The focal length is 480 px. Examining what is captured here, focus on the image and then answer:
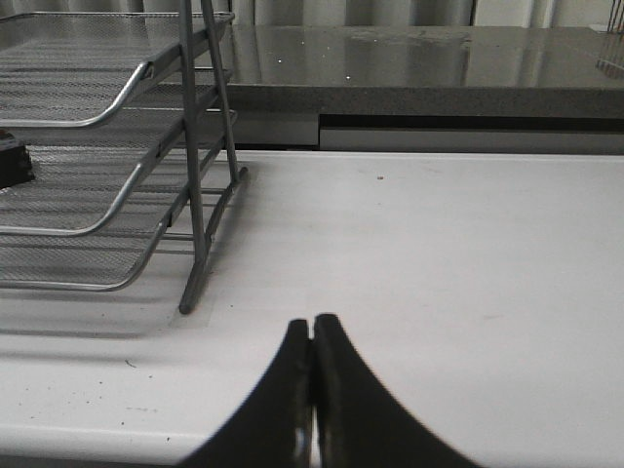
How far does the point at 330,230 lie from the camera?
19.80 inches

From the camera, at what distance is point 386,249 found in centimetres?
47.3

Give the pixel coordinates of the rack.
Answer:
(116, 157)

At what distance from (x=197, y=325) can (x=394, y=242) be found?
8.35 inches

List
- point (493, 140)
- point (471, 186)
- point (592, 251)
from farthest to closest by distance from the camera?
point (493, 140)
point (471, 186)
point (592, 251)

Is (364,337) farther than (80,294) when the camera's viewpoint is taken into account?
No

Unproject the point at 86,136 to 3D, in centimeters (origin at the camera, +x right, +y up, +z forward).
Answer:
(-14.2, 5.5, 30.8)

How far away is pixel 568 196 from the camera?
571mm

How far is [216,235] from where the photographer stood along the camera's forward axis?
495 mm

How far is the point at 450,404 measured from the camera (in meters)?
0.312

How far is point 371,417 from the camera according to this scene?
2.79 inches

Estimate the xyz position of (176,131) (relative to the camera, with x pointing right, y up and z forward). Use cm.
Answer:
(-10.5, 7.3, 38.2)

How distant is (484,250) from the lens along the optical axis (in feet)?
1.543

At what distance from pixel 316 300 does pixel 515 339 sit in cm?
15.5

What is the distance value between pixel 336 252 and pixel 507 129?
36.8 centimetres

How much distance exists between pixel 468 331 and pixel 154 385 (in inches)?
9.14

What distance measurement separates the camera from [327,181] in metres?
0.607

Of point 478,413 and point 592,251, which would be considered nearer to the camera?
point 478,413
